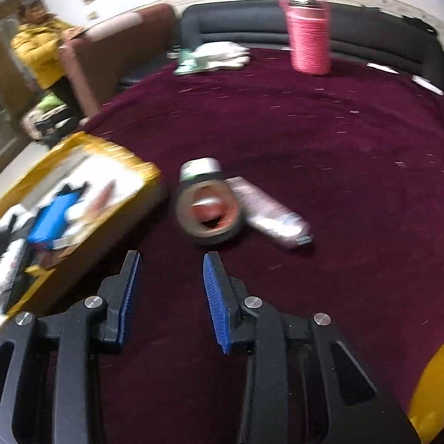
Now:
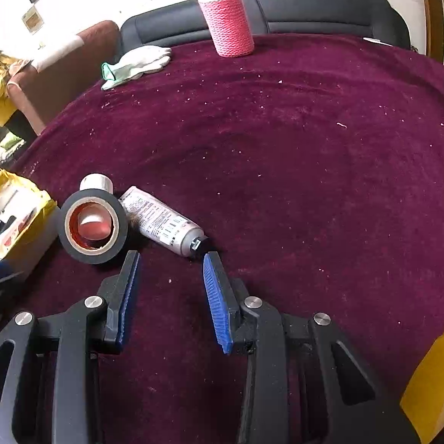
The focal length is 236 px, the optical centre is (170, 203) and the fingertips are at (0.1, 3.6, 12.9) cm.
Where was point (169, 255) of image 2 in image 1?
[269, 247]
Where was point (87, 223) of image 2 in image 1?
[202, 204]
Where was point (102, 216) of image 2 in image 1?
[219, 200]
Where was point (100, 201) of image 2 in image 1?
[222, 186]
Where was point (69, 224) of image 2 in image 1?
[184, 202]
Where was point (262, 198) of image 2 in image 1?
[343, 211]
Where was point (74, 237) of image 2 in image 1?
[188, 216]
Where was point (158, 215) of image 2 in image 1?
[272, 208]
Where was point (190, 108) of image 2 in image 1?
[279, 115]
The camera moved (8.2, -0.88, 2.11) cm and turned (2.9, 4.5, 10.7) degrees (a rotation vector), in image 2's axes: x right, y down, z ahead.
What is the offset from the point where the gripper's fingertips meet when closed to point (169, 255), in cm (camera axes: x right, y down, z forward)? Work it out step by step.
Same point in image 1: (269, 247)
Lens distortion: too large to triangulate
Depth by eye: about 17.5 cm
Right of the camera = (x - centre x) * depth / focal length = (169 - 170) * 17.5 / 236 = -0.1 cm
Down from the camera = (y - centre y) * depth / focal length = (255 - 203) * 17.5 / 236 = 3.9 cm
From the fingertips = (right, down, depth) - fingertips = (-0.1, 3.9, 17.5) - (0.1, 3.6, 12.9) = (-0.2, 0.3, 4.6) cm
Between the fingers? no
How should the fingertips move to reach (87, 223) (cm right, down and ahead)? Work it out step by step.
Same point in image 1: (202, 204)
Lens distortion: small
Without the rotation = (202, 204) rotated by (-2.9, -4.5, -10.7) degrees = (184, 212)
Parallax in x = 184 - 87 = 97 px
Pixels from centre = 184 - 170 = 14 px
Depth = (focal length * move right - pixels from centre * move ahead) / parallax = (236 * 8.2 - 14 * 2.11) / 97 = (1935.2 - 29.54) / 97 = 1905.66 / 97 = 19.6 cm
Right of the camera: about -7.3 cm
Down from the camera: about 1.8 cm
From the fingertips = (right, down, depth) - fingertips = (-7.3, 1.8, 19.6) - (0.1, 3.6, 12.9) = (-7.4, -1.8, 6.7) cm
Between the fingers? no
